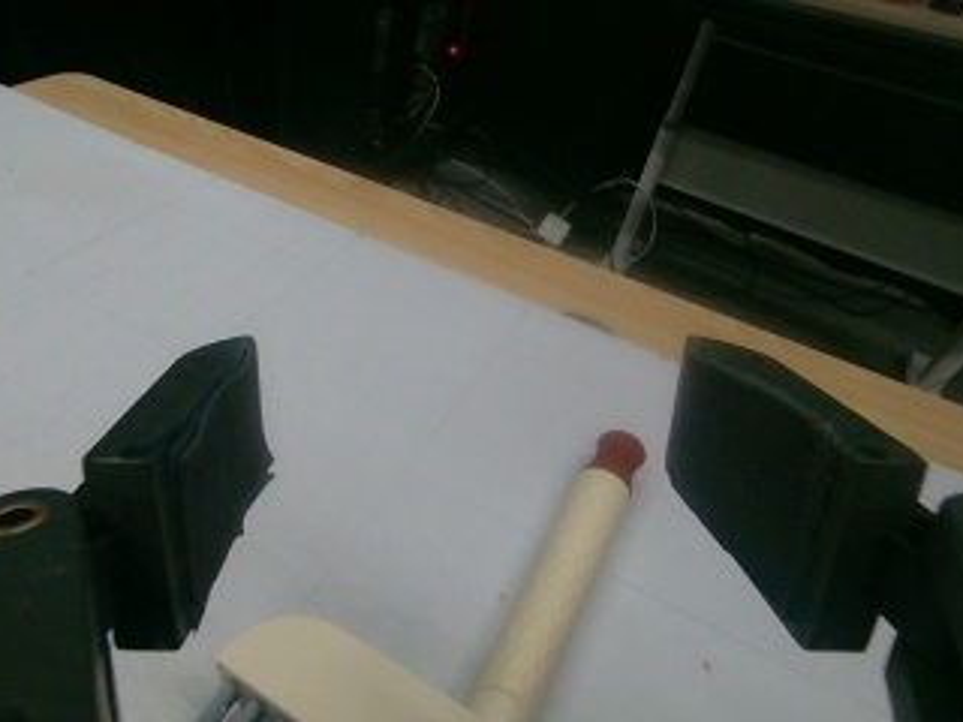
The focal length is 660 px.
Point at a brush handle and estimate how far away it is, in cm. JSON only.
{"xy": [510, 684], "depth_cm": 20.4}
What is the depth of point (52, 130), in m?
0.48
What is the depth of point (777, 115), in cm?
133.9
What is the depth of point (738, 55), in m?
1.31
